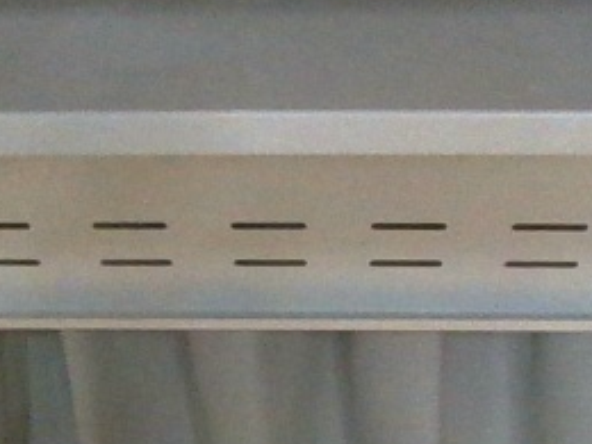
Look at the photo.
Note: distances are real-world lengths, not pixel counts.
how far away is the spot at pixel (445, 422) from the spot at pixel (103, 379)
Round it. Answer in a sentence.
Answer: The straight-line distance between the spot at pixel (103, 379) and the spot at pixel (445, 422) is 29 centimeters.
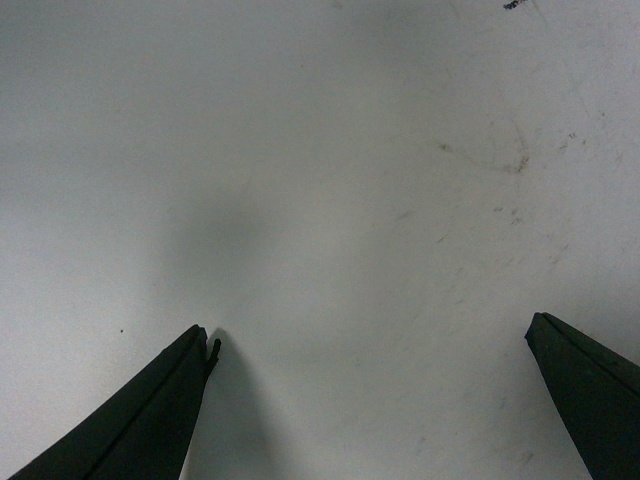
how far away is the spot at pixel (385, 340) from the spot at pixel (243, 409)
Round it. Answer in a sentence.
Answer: The straight-line distance between the spot at pixel (243, 409) and the spot at pixel (385, 340) is 4 centimeters.
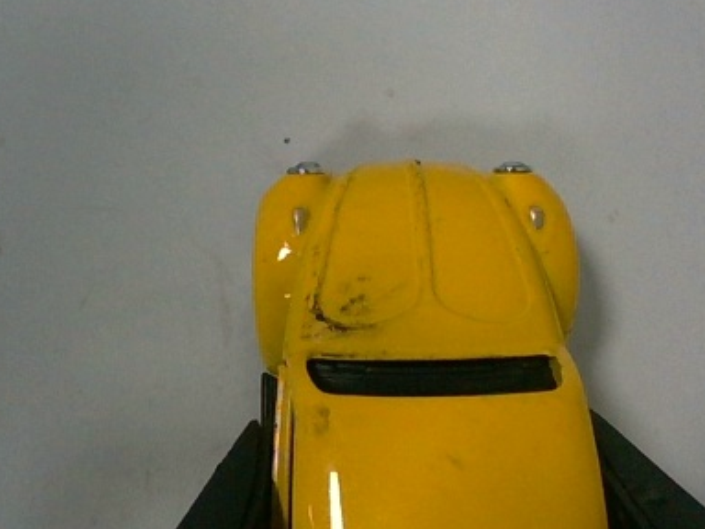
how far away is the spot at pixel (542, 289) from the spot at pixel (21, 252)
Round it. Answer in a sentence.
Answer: The straight-line distance between the spot at pixel (21, 252) and the spot at pixel (542, 289) is 8 centimeters.
